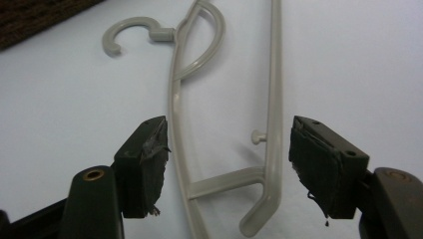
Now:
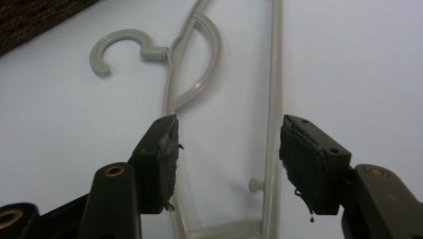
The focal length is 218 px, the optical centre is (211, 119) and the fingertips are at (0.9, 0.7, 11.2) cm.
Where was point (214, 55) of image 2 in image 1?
[217, 37]
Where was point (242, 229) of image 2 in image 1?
[245, 176]
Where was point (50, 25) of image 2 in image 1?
[67, 15]
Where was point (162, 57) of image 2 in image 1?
[169, 37]
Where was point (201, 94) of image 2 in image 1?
[204, 69]
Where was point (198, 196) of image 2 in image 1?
[201, 155]
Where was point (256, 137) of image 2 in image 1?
[258, 104]
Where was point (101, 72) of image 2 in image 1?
[111, 51]
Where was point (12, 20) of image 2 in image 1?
[34, 7]
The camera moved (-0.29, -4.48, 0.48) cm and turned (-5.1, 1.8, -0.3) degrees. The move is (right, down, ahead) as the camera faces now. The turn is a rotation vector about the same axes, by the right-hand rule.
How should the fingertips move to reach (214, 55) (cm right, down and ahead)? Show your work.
Same point in image 1: (217, 37)
Lens distortion: small
Without the rotation = (217, 37) rotated by (5.1, -1.8, 0.3) degrees = (211, 14)
Shift in y = 14 - 55 = -41 px
Pixels from centre = 14 - 119 = -105 px
Depth = (focal length * move down - pixels from centre * move ahead) / shift = (218 * (-4.48) - (-105) * 0.48) / (-41) = (-976.64 - (-50.4)) / (-41) = -926.24 / (-41) = 22.6 cm
Right of the camera = (x - centre x) * depth / focal length = (214 - 211) * 22.6 / 218 = 0.3 cm
Down from the camera = (y - centre y) * depth / focal length = (55 - 119) * 22.6 / 218 = -6.6 cm
From the fingertips = (right, down, depth) - fingertips = (0.3, -6.6, 22.6) - (0.9, 0.7, 11.2) = (-0.6, -7.3, 11.4) cm
Between the fingers? no
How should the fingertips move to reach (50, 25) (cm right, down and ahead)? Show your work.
Same point in image 1: (67, 15)
Lens distortion: small
Without the rotation = (67, 15) rotated by (5.1, -1.8, 0.3) degrees = (50, -14)
Shift in y = -14 - 25 = -39 px
Pixels from centre = -14 - 119 = -133 px
Depth = (focal length * move down - pixels from centre * move ahead) / shift = (218 * (-4.48) - (-133) * 0.48) / (-39) = (-976.64 - (-63.84)) / (-39) = -912.8 / (-39) = 23.4 cm
Right of the camera ≈ -17.5 cm
Down from the camera ≈ -10.2 cm
From the fingertips = (right, down, depth) - fingertips = (-17.5, -10.2, 23.4) - (0.9, 0.7, 11.2) = (-18.4, -10.9, 12.2) cm
Between the fingers? no
